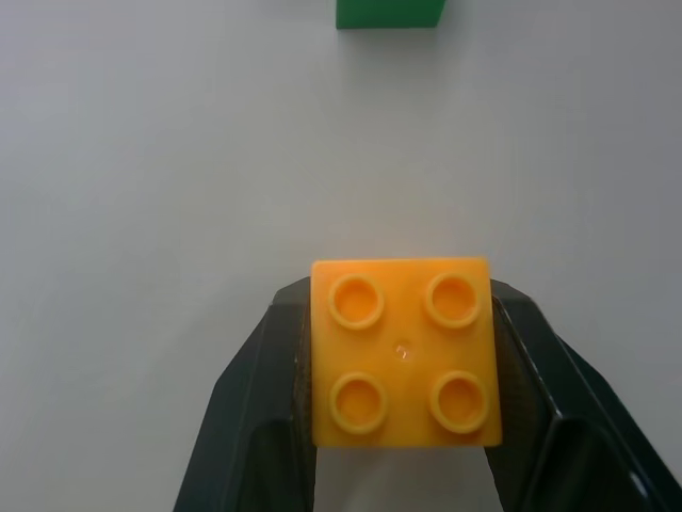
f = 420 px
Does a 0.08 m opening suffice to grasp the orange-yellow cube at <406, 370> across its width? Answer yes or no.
yes

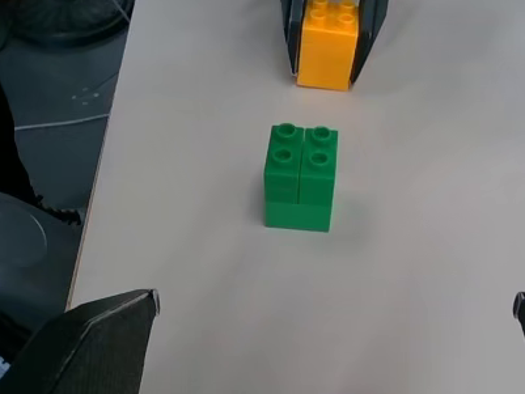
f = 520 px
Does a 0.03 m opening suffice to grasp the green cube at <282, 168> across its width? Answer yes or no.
yes

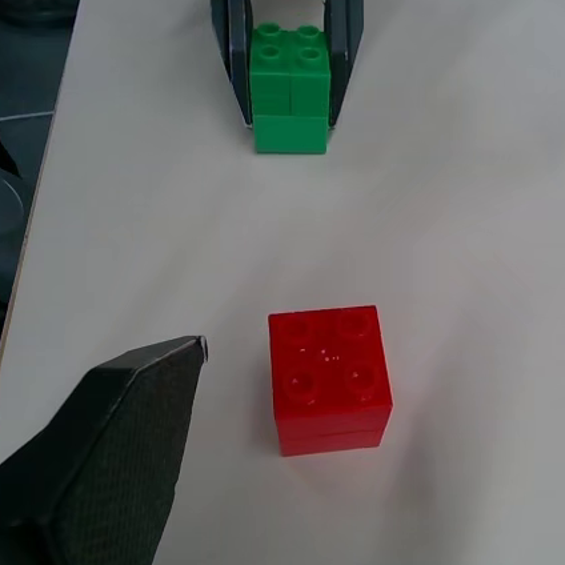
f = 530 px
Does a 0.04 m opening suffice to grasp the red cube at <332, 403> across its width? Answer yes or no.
yes

